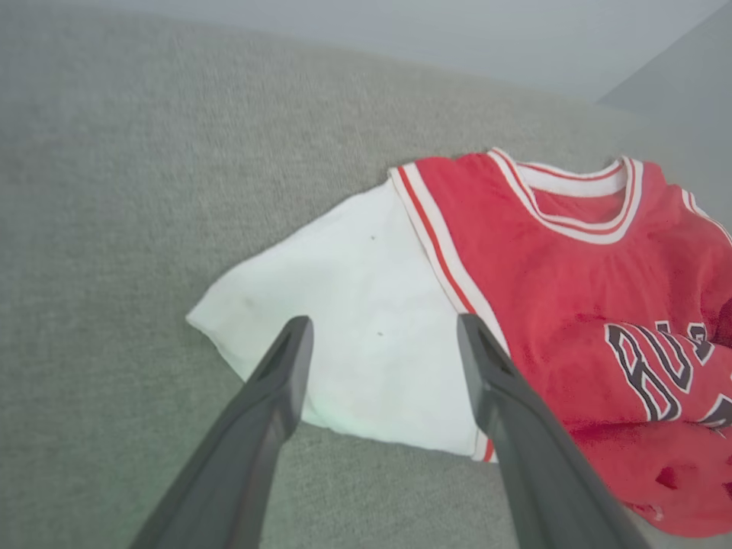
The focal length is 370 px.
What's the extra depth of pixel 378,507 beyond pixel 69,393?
About 2.3cm
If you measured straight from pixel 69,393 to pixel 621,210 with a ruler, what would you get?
About 36.7cm
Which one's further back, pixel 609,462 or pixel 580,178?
Pixel 580,178
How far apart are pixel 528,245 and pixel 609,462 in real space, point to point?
About 13.1cm
